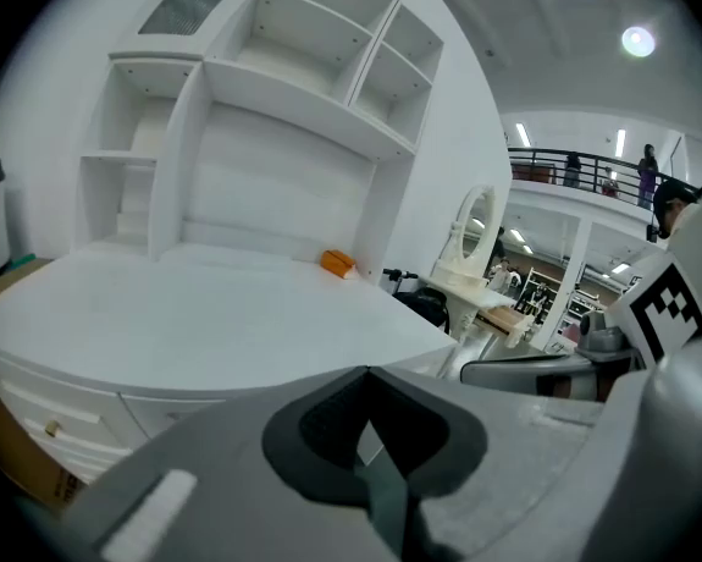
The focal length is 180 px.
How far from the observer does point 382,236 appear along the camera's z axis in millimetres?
659

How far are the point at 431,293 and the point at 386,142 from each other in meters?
0.76

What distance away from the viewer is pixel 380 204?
0.68 metres

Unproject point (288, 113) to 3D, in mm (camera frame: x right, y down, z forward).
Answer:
(-208, -531, 450)

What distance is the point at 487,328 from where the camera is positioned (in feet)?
2.86

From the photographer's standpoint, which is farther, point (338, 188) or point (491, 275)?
point (491, 275)

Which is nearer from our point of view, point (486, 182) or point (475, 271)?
point (486, 182)

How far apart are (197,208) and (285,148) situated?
362 mm

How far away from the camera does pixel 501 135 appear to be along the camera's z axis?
1.02 meters

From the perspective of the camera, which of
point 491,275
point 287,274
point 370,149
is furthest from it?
point 491,275

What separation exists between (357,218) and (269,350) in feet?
2.20

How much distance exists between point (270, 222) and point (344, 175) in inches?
13.72

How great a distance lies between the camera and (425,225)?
96.6 centimetres

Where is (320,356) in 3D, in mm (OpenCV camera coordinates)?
(-45, 109, 258)

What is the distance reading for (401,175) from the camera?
59.3 centimetres

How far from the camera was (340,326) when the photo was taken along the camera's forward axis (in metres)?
0.35

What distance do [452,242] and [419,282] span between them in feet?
1.26

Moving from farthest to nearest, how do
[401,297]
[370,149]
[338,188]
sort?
[401,297]
[338,188]
[370,149]

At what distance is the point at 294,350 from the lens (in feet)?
0.84

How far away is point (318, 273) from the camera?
0.63 metres

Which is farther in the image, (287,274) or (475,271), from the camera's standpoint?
(475,271)

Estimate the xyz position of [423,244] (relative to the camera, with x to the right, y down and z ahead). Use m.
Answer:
(0.421, -0.212, 1.019)

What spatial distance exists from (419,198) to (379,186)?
0.959 ft
